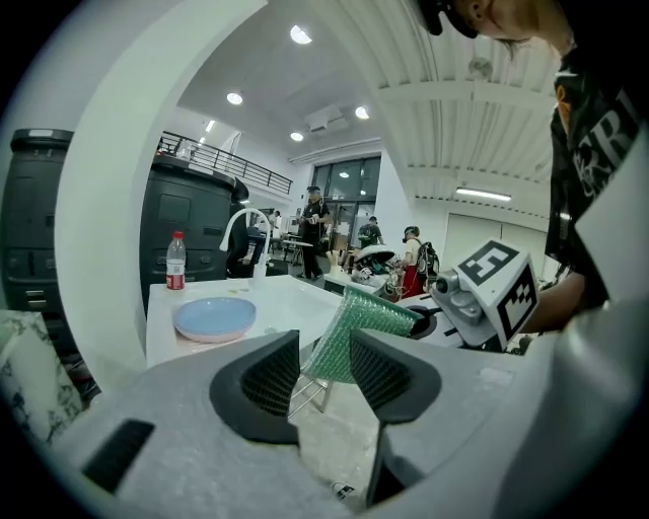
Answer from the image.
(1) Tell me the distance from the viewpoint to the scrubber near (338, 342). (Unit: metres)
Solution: around 0.138 metres
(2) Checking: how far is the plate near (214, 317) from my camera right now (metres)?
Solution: around 0.410 metres
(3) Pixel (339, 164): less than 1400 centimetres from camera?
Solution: yes
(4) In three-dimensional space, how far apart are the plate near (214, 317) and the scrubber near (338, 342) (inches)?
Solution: around 18.6 inches
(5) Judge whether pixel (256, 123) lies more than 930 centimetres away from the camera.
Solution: no
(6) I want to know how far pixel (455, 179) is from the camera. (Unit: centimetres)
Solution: around 231.3 centimetres
